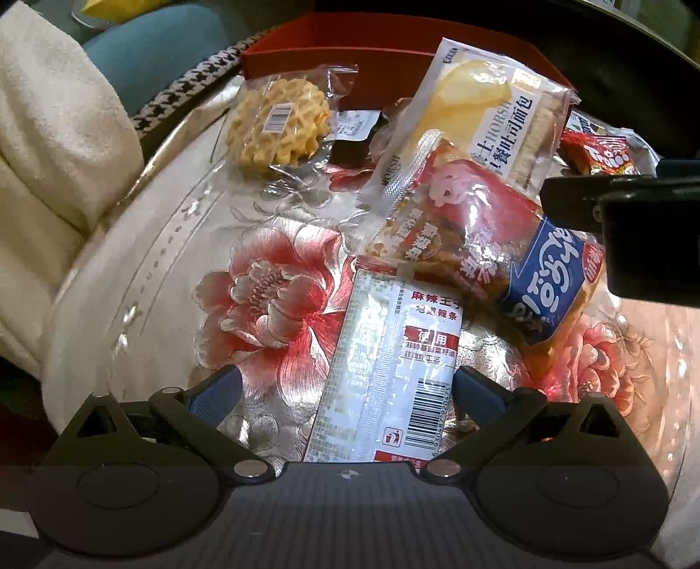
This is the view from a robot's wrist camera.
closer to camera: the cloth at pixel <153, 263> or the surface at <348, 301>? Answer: the surface at <348, 301>
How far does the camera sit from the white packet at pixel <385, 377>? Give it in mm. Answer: roughly 148 mm
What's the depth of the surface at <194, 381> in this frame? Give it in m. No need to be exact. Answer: roughly 0.16 m
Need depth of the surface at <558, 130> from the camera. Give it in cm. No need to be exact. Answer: roughly 15 cm
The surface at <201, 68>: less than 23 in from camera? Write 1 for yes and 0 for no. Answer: 1
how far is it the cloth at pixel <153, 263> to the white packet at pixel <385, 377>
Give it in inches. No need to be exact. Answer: roughly 7 in
